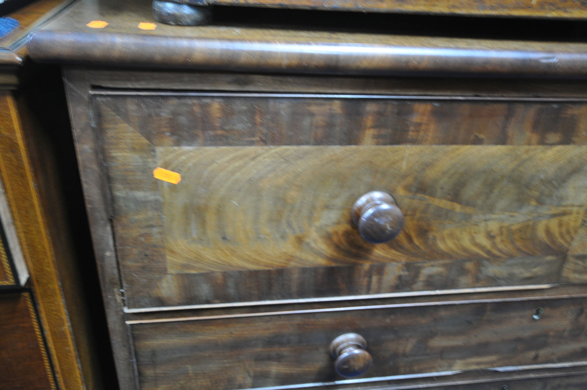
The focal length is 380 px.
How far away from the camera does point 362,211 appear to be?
35cm

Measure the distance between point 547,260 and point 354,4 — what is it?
35cm

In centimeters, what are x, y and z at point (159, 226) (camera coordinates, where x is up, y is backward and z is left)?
(-3, -35, 12)

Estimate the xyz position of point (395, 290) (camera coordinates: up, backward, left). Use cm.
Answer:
(-11, -42, -11)

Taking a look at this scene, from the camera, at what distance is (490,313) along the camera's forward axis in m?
0.45

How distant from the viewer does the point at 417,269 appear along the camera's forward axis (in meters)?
0.41

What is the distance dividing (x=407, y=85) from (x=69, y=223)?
0.37 meters

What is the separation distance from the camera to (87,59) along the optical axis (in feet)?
0.93

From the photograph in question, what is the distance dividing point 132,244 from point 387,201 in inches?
9.6

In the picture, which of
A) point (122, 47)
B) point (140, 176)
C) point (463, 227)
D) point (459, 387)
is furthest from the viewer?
point (459, 387)

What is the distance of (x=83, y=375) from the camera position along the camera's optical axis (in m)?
0.43

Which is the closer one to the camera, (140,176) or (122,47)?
(122,47)

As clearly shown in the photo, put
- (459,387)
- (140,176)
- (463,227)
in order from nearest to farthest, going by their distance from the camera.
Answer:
(140,176), (463,227), (459,387)

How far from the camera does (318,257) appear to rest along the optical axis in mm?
390

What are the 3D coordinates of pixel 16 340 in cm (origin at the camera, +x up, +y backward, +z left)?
(-14, -38, 28)

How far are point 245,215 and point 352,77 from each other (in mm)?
155

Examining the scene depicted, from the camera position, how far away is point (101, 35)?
0.93 feet

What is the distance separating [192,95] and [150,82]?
1.3 inches

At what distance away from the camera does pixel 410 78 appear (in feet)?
1.09

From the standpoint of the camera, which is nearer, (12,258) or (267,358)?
(12,258)

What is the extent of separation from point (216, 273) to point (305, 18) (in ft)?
0.89

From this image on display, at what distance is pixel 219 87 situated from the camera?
32 cm

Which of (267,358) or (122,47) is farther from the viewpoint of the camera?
(267,358)
